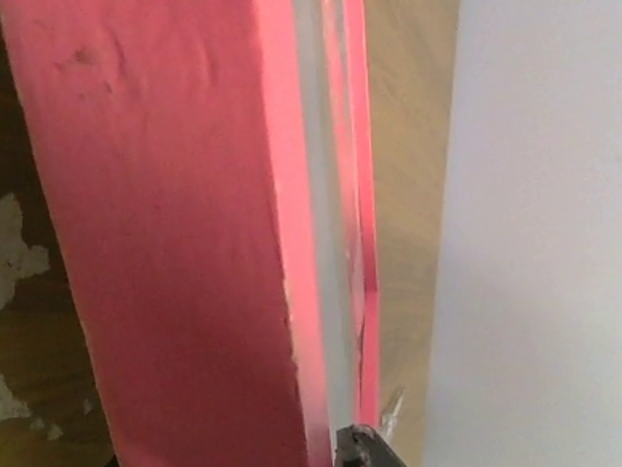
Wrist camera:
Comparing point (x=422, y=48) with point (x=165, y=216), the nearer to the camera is point (x=165, y=216).
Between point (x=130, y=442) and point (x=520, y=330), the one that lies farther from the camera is point (x=520, y=330).
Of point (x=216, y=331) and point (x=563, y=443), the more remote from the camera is point (x=563, y=443).
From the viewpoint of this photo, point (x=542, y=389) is 72.7 centimetres away.
